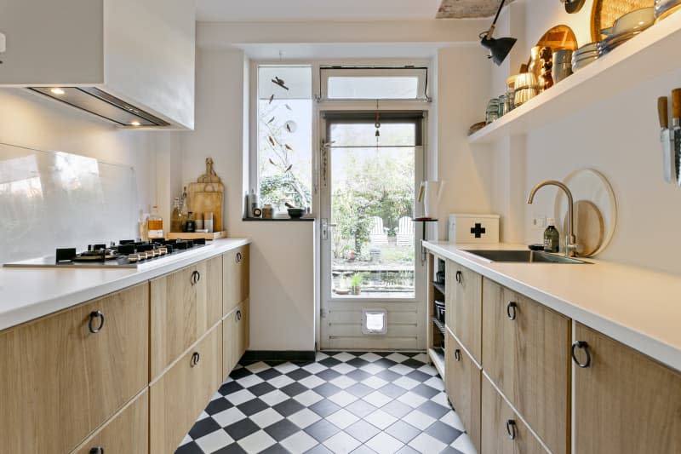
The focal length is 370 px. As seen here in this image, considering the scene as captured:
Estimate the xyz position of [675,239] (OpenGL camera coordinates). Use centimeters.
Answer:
(123, -5, -135)

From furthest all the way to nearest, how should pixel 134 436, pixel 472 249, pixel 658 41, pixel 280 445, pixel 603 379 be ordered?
pixel 472 249 > pixel 280 445 > pixel 134 436 > pixel 658 41 > pixel 603 379

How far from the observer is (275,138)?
10.3 ft

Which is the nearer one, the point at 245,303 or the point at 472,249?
the point at 472,249

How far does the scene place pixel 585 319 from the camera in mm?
851

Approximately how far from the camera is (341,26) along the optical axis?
280 cm

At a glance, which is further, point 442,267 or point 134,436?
point 442,267

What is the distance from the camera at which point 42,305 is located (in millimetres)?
868

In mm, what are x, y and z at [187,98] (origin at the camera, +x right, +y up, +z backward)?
(-864, 727, -2078)

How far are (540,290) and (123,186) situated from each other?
232cm

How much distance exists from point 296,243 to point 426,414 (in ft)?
4.91

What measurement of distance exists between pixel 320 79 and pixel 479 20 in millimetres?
1300

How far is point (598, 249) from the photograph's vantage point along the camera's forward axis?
1722 millimetres

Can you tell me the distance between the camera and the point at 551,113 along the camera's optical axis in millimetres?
1954

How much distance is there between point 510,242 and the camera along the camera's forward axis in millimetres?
2555

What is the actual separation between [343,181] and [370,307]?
43.4 inches

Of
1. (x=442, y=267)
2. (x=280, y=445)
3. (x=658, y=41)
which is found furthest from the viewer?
(x=442, y=267)

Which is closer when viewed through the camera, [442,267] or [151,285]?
[151,285]

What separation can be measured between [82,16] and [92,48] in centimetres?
11

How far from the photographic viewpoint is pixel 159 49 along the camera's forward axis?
174 centimetres

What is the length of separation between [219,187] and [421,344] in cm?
211

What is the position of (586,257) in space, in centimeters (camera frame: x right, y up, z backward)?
(120, -15, -178)

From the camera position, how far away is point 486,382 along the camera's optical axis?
59.9 inches
